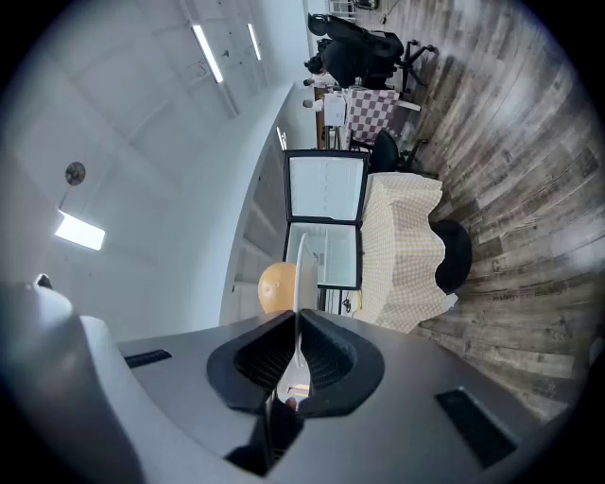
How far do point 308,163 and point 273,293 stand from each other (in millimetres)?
732

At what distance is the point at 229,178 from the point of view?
86.36 inches

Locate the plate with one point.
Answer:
(302, 268)

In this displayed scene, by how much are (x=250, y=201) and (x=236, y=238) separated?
65.9 cm

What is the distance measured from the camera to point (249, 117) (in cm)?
285.8

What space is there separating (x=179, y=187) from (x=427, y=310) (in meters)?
3.611

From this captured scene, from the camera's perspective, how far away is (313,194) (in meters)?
0.790

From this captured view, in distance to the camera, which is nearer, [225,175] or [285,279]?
[285,279]

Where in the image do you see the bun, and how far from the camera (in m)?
(276, 286), 0.132 m

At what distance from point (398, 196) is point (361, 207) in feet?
0.918

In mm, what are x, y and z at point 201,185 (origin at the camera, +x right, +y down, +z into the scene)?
(-1839, -1001, 2220)

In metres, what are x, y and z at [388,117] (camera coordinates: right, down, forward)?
(0.901, -1.286, 1.087)

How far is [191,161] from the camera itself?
2.281 metres

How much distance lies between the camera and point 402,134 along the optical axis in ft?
4.396

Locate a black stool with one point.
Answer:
[454, 254]

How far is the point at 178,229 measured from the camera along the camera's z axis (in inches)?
77.96

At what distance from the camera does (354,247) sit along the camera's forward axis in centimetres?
85.7

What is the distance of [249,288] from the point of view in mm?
3849

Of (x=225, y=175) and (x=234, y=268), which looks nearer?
(x=234, y=268)

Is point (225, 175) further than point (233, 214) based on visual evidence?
Yes
